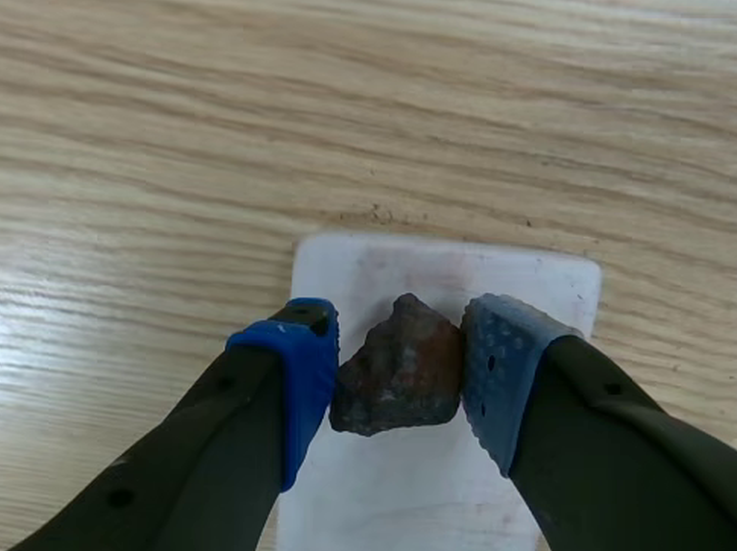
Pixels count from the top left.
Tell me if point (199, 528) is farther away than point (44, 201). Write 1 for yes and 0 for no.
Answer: 0
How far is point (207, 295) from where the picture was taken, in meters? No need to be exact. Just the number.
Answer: 0.14
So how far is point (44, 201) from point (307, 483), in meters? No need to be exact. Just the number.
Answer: 0.09
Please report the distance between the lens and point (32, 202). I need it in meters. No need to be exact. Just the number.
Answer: 0.13
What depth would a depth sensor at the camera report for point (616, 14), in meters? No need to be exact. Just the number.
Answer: 0.12
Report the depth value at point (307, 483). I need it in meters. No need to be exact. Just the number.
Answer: 0.13
